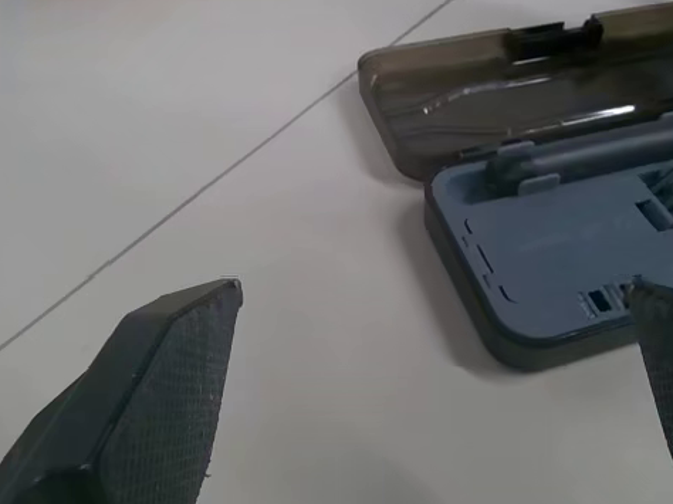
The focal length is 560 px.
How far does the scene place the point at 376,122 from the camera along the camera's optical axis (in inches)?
9.45

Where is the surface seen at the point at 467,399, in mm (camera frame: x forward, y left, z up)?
(158, -37, -42)

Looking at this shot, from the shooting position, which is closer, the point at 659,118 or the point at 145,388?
the point at 145,388

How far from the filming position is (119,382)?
2.57 inches

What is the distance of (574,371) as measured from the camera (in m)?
0.161

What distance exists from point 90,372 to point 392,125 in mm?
186

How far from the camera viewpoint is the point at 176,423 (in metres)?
0.073

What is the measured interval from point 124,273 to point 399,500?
125 mm

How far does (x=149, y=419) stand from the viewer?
0.067 m

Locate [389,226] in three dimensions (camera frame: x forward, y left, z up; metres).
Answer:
(0.207, -0.020, 0.009)

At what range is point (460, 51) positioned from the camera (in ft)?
0.867

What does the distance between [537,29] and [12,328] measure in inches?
9.97

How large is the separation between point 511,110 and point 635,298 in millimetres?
157

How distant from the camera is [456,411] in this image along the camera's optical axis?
0.510 ft

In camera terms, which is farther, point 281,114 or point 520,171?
point 281,114

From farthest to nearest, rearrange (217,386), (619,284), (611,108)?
(611,108) > (619,284) > (217,386)

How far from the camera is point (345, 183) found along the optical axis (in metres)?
0.224

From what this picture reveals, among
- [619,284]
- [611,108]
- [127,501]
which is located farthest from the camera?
[611,108]

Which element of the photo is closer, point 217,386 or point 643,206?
point 217,386

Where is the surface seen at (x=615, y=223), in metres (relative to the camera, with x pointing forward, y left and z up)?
(0.180, -0.093, 0.009)

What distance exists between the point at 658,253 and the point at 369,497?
0.116m

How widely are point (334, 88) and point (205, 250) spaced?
0.108 meters

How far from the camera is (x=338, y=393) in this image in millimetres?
162
